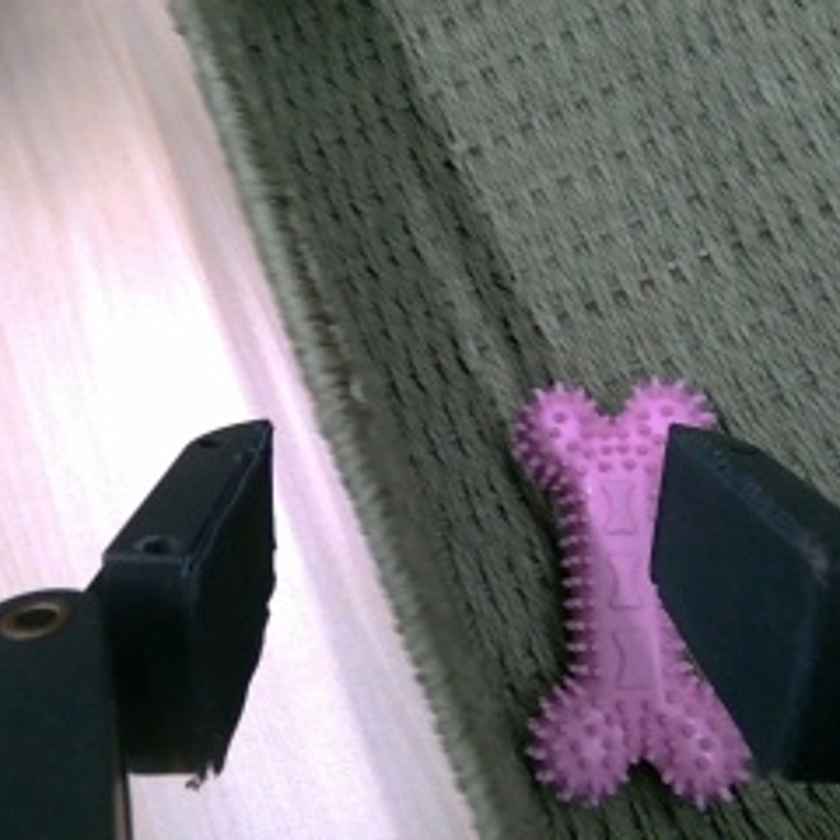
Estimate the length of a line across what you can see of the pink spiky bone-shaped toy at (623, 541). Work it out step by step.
Actual size ~ 9.3 cm
Endpoints: (614, 414), (639, 763)
Size in pixels = sqrt((639 - 614)**2 + (763 - 414)**2) = 350 px
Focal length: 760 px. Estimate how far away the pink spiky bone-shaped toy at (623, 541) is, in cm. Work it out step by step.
Distance from the camera = focal length * actual size / size in pixels = 760 * 9.3 / 350 = 20.2 cm
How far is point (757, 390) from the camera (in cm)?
23.9
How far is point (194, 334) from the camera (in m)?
0.287
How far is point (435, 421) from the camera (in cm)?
25.6
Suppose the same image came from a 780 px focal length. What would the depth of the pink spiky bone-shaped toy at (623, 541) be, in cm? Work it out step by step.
Distance from the camera = focal length * actual size / size in pixels = 780 * 9.3 / 350 = 20.7 cm
